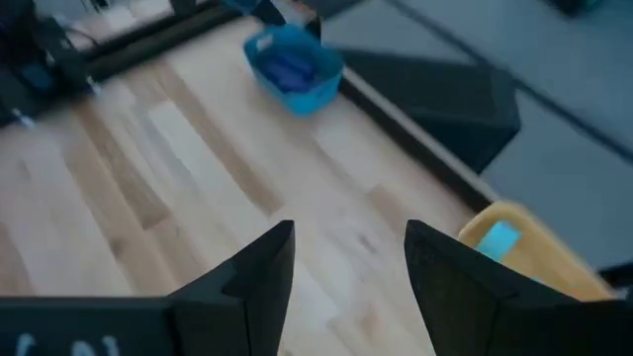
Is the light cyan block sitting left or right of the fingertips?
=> right
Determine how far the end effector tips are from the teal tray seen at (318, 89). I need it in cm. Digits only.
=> 38.3
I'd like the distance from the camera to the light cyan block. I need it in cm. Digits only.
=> 38.4
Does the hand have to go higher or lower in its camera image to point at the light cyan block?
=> down
